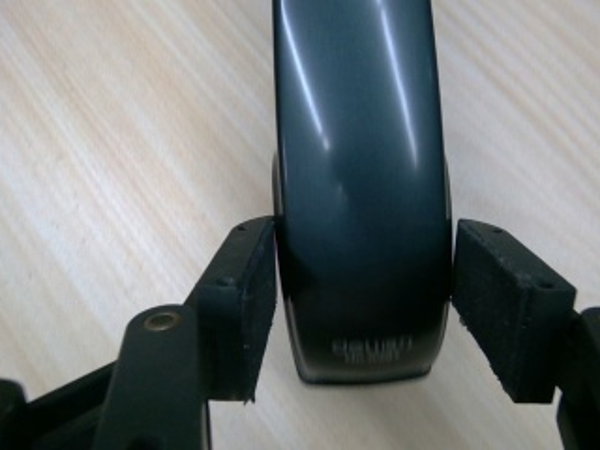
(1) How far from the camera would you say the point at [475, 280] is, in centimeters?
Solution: 8.4
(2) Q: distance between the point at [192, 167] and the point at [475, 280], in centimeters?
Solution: 12.1
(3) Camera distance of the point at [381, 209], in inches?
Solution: 3.5
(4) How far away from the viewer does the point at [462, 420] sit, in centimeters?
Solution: 14.2
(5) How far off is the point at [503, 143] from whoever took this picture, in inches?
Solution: 6.2
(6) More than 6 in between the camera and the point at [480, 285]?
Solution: Nope
